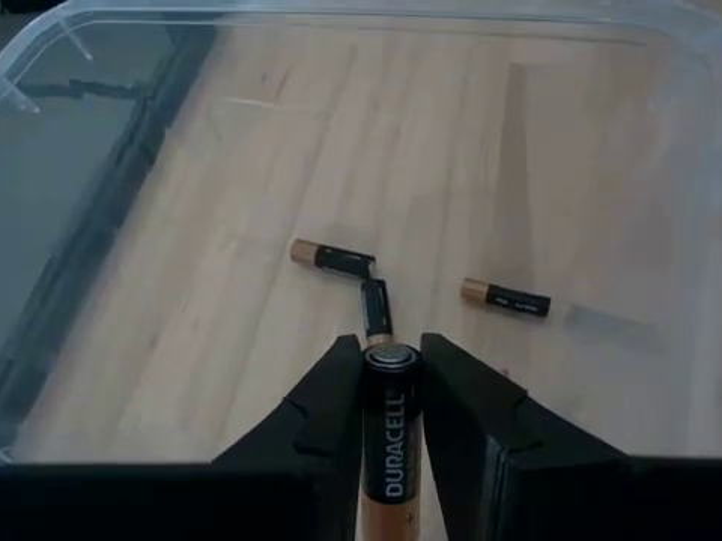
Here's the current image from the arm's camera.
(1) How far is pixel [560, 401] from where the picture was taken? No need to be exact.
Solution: 23 cm
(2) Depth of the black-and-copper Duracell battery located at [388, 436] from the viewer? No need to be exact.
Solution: 9 cm
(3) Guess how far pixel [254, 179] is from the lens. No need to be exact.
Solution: 33 cm
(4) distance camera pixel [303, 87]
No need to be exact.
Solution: 36 cm
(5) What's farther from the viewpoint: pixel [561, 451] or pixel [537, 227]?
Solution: pixel [537, 227]
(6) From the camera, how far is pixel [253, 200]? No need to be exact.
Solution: 32 cm
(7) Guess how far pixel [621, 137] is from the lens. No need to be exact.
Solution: 29 cm
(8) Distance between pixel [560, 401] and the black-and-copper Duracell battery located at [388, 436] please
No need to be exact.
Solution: 16 cm
